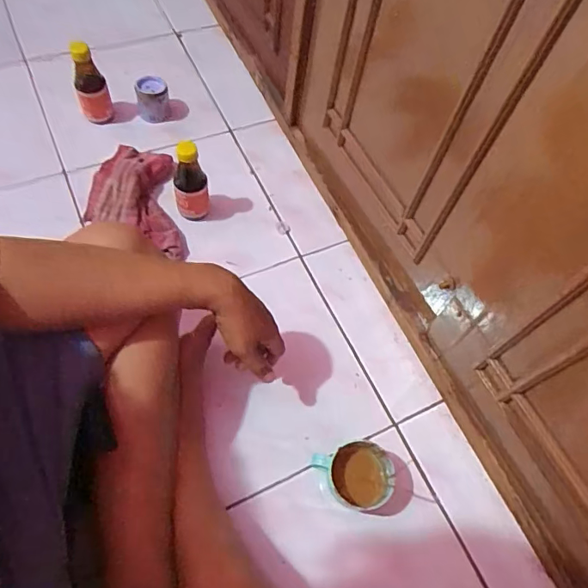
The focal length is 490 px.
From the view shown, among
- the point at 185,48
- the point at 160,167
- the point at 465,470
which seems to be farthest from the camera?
the point at 185,48

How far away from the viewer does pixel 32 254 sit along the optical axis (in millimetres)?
456

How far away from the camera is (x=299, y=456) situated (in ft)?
2.139

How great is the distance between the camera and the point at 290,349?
28.72 inches

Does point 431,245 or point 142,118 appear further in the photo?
point 142,118

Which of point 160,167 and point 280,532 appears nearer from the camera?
point 280,532

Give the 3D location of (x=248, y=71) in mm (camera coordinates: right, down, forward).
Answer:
(-109, -535, 1167)

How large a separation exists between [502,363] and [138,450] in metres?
0.425

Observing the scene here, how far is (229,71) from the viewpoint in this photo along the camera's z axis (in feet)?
3.973

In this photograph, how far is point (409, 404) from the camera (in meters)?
0.702

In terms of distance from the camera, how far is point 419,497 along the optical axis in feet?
2.097

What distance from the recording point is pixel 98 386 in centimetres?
50.6

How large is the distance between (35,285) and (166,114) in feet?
2.091

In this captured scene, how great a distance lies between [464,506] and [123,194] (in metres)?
0.714

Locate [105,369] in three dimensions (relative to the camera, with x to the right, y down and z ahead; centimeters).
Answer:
(-19.7, 7.9, 50.7)

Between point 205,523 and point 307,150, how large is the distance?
2.137 feet

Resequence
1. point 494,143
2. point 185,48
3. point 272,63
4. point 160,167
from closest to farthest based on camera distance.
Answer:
point 494,143 → point 160,167 → point 272,63 → point 185,48

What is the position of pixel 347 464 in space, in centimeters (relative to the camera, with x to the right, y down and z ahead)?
(6.6, 20.8, 59.3)

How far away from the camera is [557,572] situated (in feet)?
1.920

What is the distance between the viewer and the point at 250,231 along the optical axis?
2.762ft

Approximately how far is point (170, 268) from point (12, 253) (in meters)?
0.145

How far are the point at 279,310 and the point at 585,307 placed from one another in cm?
43.0
